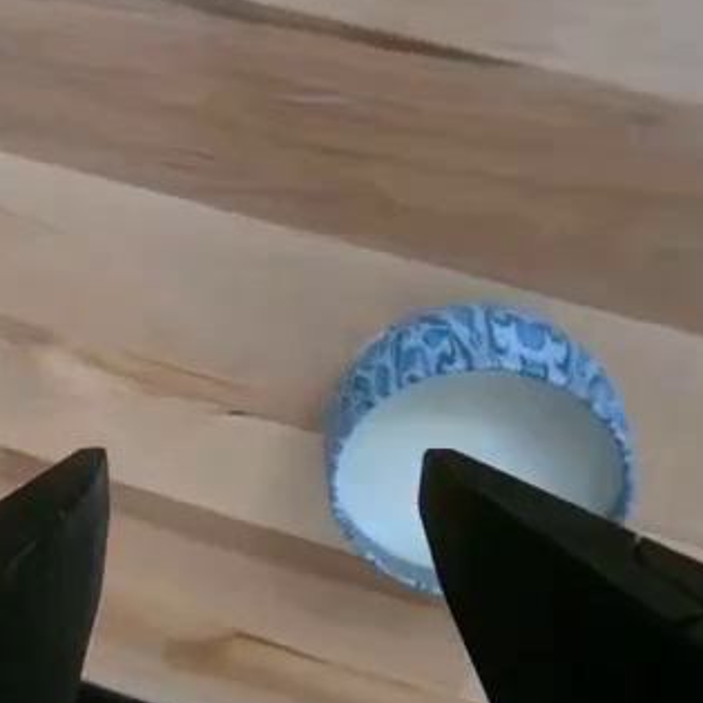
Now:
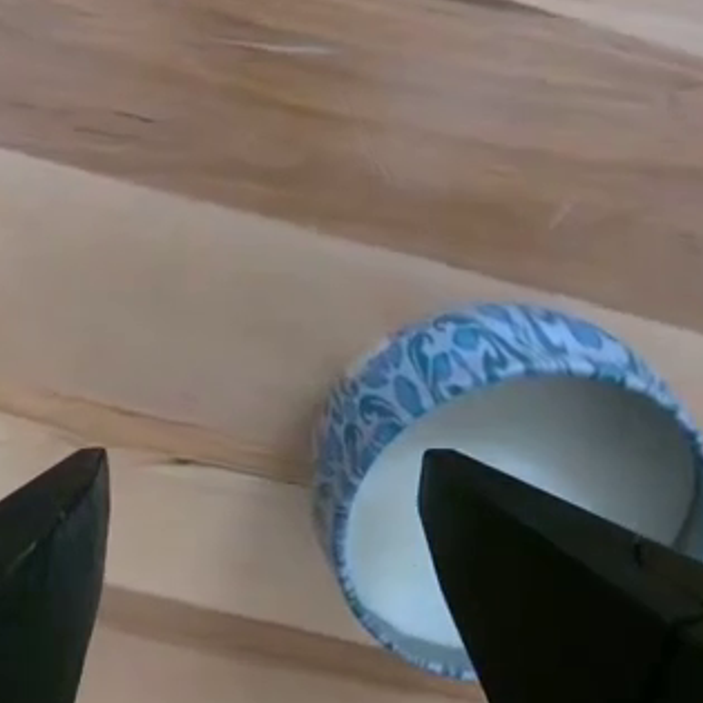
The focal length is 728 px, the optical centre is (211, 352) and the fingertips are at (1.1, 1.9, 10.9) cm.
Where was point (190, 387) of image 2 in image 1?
[239, 356]
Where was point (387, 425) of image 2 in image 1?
[365, 401]
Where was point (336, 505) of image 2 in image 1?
[322, 453]
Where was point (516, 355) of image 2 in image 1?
[464, 354]
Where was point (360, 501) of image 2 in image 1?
[345, 456]
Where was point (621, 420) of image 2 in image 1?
[542, 409]
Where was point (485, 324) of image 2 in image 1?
[452, 326]
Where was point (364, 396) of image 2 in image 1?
[357, 376]
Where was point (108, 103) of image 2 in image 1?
[179, 144]
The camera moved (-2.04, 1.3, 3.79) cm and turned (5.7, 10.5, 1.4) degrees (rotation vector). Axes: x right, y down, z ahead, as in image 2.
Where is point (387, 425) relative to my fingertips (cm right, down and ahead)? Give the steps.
Match in image 1: (365, 401)
Lens distortion: small
Without the rotation = (365, 401) rotated by (-5.7, -10.5, -1.4) degrees = (232, 471)
Parallax in x = 232 - 387 = -155 px
Pixels from centre = 232 - 211 = 21 px
Depth = (focal length × move right - pixels from centre × move ahead) / parallax = (728 × (-2.04) - 21 × 3.79) / (-155) = (-1485.12 - 79.59) / (-155) = -1564.71 / (-155) = 10.1 cm
Right of the camera = (x - centre x) × depth / focal length = (387 - 211) × 10.1 / 728 = 2.4 cm
Down from the camera = (y - centre y) × depth / focal length = (425 - 352) × 10.1 / 728 = 1.0 cm
Offset = (right, down, depth) - fingertips = (2.4, 1.0, 10.1) - (1.1, 1.9, 10.9) = (1.3, -0.9, -0.8) cm
Is that point where the fingertips would close? maybe
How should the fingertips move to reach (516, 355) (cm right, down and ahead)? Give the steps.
Match in image 1: (464, 354)
Lens distortion: small
Without the rotation = (464, 354) rotated by (-5.7, -10.5, -1.4) degrees = (324, 421)
Parallax in x = 324 - 516 = -192 px
Pixels from centre = 324 - 211 = 113 px
Depth = (focal length × move right - pixels from centre × move ahead) / parallax = (728 × (-2.04) - 113 × 3.79) / (-192) = (-1485.12 - 428.27) / (-192) = -1913.39 / (-192) = 10.0 cm
Right of the camera = (x - centre x) × depth / focal length = (516 - 211) × 10.0 / 728 = 4.2 cm
Down from the camera = (y - centre y) × depth / focal length = (355 - 352) × 10.0 / 728 = 0.0 cm
Offset = (right, down, depth) - fingertips = (4.2, 0.0, 10.0) - (1.1, 1.9, 10.9) = (3.1, -1.9, -0.9) cm
Is that point where the fingertips would close? no
